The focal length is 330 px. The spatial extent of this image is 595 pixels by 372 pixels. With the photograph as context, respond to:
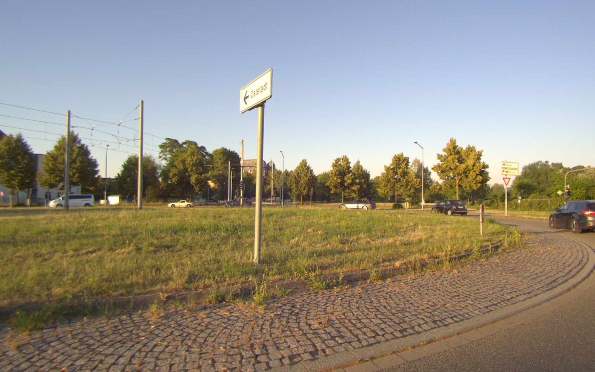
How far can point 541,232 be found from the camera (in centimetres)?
1250

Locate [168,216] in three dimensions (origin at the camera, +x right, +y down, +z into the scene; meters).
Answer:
(-5.25, 1.18, 13.34)

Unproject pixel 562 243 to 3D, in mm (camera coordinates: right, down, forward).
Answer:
(7550, 1566, 9418)

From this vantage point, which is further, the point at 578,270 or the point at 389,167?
the point at 389,167

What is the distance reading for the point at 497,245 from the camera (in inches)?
344

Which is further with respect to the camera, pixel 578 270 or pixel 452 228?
pixel 452 228

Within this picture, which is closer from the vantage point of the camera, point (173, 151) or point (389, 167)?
point (389, 167)

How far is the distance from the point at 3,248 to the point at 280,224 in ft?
23.5

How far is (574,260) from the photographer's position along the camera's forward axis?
23.9 feet

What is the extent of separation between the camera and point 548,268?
6.32 meters

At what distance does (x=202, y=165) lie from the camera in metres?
63.8

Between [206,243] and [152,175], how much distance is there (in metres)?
71.9

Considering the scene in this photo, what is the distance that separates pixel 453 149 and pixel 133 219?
4802 centimetres

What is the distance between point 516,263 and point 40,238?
10321mm

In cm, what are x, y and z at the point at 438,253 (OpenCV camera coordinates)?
(295, 135, 691)

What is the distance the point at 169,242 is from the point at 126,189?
5978 centimetres

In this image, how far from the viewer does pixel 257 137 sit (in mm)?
5710

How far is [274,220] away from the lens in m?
12.8

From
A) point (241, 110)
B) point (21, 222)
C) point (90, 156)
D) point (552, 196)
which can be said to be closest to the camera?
point (241, 110)

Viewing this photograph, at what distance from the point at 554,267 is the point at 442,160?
46.9m

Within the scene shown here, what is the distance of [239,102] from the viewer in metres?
6.13

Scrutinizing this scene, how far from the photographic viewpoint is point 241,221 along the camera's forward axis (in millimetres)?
12076

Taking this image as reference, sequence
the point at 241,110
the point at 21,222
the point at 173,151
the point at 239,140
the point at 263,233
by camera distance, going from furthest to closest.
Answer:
the point at 173,151 → the point at 239,140 → the point at 21,222 → the point at 263,233 → the point at 241,110
